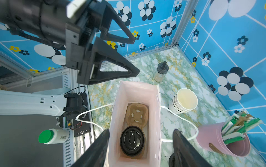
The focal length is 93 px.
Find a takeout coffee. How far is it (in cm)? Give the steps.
Pixel: (132, 141)
Endpoints: (120, 141), (144, 141)
Apparent size = 144 - 120 = 24 px
Physical size ≈ 8.8 cm
Depth = focal length × physical size / apparent size = 93 × 8.8 / 24 = 34.1 cm
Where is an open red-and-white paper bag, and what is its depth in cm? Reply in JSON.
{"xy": [136, 89], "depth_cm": 33.7}
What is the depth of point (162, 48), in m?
0.779
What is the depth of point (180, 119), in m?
0.503
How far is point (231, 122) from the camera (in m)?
0.302
